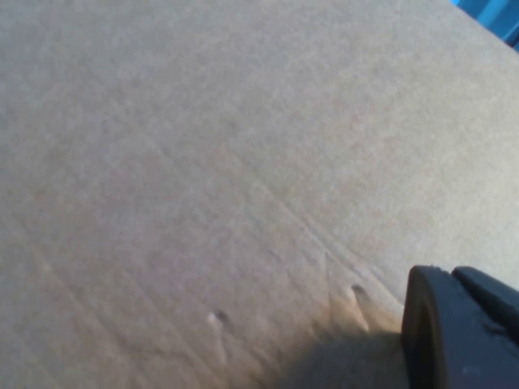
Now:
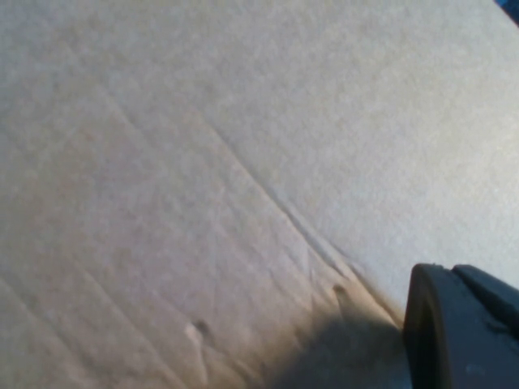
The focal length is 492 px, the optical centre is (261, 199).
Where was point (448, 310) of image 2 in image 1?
on the gripper
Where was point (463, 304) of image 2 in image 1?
on the gripper
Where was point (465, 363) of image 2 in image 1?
on the gripper
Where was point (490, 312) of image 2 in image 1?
on the gripper
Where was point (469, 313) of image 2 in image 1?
on the gripper
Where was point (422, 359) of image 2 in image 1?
on the gripper
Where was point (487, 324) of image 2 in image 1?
on the gripper
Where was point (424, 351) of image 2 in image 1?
on the gripper
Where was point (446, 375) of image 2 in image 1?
on the gripper
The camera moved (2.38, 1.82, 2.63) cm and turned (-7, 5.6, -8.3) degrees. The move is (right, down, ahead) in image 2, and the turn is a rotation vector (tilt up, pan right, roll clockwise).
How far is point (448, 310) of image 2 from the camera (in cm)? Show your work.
Match in image 1: it moves with the camera, so can't triangulate
Estimated depth: about 9.2 cm
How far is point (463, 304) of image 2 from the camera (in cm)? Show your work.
Match in image 1: it moves with the camera, so can't triangulate
Estimated depth: about 9.6 cm
